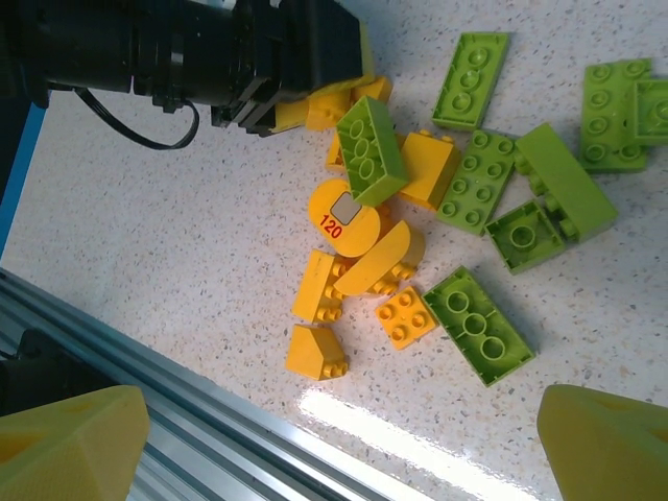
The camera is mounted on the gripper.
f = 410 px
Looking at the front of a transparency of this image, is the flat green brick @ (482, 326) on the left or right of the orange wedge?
Right
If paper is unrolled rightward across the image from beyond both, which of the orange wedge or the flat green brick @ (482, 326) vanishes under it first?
The orange wedge
